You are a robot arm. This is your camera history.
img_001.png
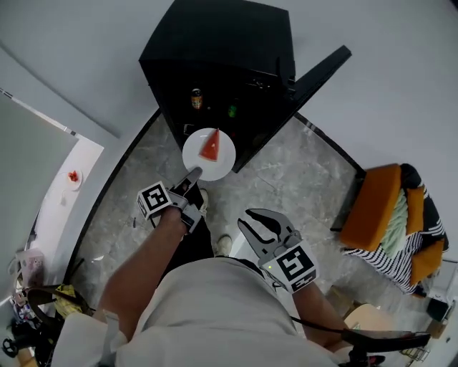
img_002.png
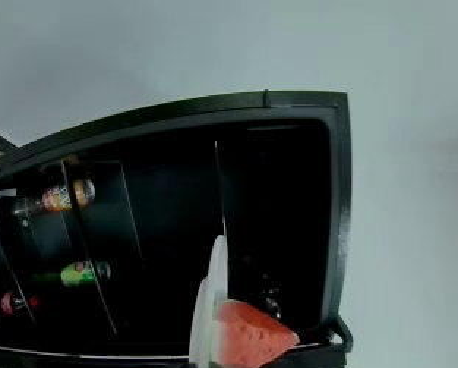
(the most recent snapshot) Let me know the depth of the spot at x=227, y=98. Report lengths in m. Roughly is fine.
Around 0.28 m.
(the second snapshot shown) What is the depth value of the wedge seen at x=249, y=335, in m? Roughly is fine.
Around 0.12 m.
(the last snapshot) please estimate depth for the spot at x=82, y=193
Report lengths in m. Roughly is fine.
Around 0.45 m.
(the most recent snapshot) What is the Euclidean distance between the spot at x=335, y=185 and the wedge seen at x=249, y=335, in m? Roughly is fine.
Around 0.23 m.
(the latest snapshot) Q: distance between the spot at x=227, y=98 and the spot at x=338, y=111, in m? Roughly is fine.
Around 0.14 m.
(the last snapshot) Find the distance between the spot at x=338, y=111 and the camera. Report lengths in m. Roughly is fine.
Around 0.28 m.
